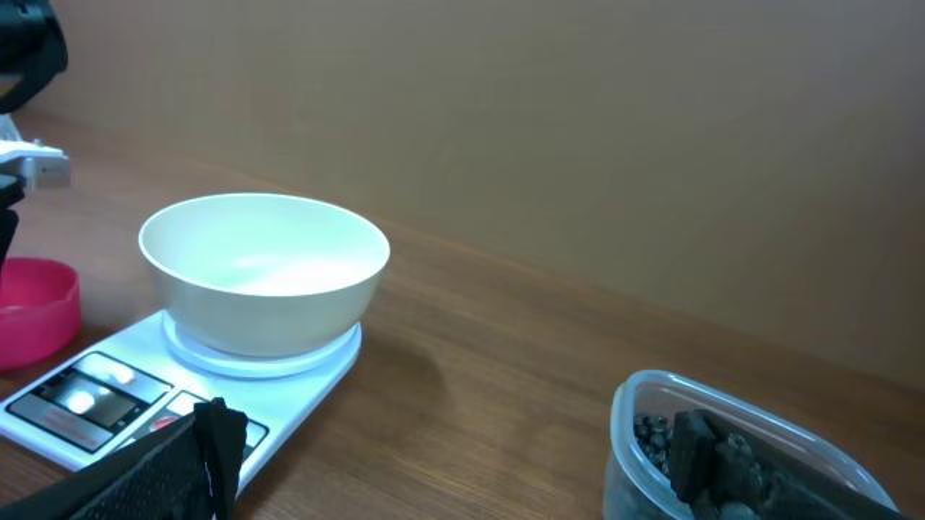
which direction should the gripper slide sideways so it gets closer to the scale seen at (130, 384)?
Answer: left
Horizontally in the frame, is the hand to the right or left of the bowl seen at (268, 260)?
Answer: right
Which side of the gripper jaws is the pink scoop seen at (39, 282) on in the image, right or left?
Answer: left
